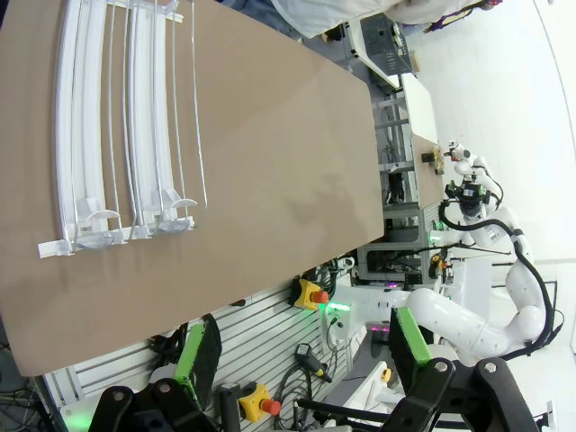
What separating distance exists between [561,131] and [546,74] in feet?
2.594

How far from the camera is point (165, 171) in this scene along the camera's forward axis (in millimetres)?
456

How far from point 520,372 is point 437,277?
6.817 feet

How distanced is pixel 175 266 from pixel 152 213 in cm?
9.1

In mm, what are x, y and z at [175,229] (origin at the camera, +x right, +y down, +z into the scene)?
(-171, -6, 449)

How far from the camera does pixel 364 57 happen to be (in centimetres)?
118.0

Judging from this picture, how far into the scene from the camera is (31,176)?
0.294 metres

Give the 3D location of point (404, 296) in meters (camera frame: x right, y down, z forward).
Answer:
(0.356, 0.206, 0.997)

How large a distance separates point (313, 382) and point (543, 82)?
4.487m

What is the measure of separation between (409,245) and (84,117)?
2.697 m

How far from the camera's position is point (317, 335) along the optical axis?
1.073 metres

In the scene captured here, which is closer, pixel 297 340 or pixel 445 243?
pixel 297 340

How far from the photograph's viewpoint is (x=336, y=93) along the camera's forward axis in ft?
3.065

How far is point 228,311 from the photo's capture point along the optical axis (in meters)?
0.751

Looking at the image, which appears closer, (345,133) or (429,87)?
(345,133)

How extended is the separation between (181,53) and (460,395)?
0.582 metres

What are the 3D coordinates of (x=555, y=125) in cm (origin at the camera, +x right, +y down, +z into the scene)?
(335.0, -137.6, 304.5)

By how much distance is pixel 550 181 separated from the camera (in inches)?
126.91

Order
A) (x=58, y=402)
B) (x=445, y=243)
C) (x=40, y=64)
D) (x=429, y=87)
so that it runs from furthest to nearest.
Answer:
(x=429, y=87)
(x=445, y=243)
(x=58, y=402)
(x=40, y=64)

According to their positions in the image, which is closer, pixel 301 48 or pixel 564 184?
pixel 301 48

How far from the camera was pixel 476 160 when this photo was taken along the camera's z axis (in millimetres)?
958

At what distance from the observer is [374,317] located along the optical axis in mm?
1026

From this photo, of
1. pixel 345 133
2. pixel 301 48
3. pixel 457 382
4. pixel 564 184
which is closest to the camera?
pixel 457 382
